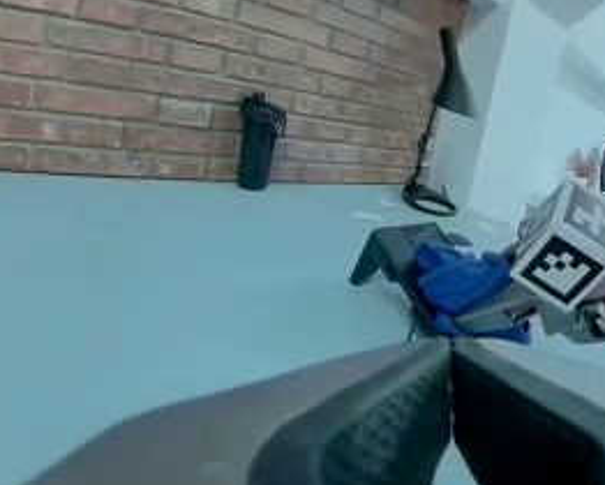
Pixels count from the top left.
**Question:** Length of the straight line joining the cloth seen at (462, 280) and the surface at (199, 8)?
A. 242mm
B. 421mm
C. 734mm
**Answer:** C. 734mm

**Question:** Which one is closer to the lens, the surface at (384, 8) or the cloth seen at (462, 280), in this image?
A. the surface at (384, 8)
B. the cloth seen at (462, 280)
**Answer:** B. the cloth seen at (462, 280)

**Question:** Length of the straight line joining the surface at (594, 79) and the surface at (192, 137)?
A. 4739mm
B. 2182mm
C. 6983mm
D. 3216mm
**Answer:** B. 2182mm

**Question:** Under 900mm from the camera, the surface at (594, 79)?
A. No
B. Yes
**Answer:** A. No

**Question:** How far away from the viewer does the surface at (481, 135) sit?
A. 1596mm
B. 2679mm
C. 4496mm
D. 951mm
**Answer:** D. 951mm

**Question:** Which has the lower depth value, the surface at (199, 8) or the surface at (236, 109)?
A. the surface at (236, 109)
B. the surface at (199, 8)
**Answer:** B. the surface at (199, 8)

**Question:** Could you estimate how far the surface at (437, 98) is from the camera?
A. 121mm
B. 808mm
C. 429mm
D. 228mm
**Answer:** B. 808mm

**Question:** Depth estimate for the surface at (192, 137), please.
A. 379mm
B. 797mm
**Answer:** B. 797mm

